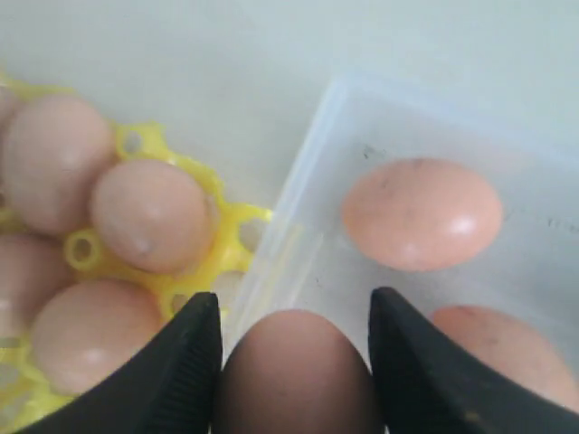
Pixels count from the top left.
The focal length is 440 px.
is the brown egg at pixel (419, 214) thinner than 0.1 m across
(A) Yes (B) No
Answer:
A
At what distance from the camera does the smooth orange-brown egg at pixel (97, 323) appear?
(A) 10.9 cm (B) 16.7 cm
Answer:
B
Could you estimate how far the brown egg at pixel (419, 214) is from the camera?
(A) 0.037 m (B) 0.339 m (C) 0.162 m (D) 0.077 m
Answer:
C
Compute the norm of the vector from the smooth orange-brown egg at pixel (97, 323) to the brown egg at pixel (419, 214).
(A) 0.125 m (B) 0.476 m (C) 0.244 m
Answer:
A
